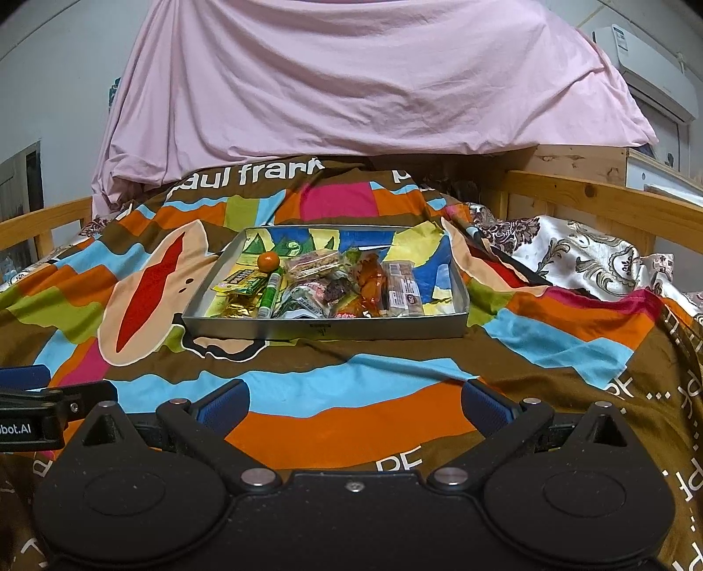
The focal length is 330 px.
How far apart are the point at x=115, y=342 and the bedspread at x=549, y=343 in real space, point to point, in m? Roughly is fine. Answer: 0.49 m
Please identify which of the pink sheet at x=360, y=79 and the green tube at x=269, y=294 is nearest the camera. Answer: the green tube
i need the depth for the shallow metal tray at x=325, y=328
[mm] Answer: 359 mm
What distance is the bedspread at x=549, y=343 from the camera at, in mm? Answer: 268 mm
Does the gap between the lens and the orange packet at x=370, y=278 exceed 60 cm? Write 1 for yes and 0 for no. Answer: 0
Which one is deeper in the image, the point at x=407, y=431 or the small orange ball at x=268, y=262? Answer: the small orange ball at x=268, y=262
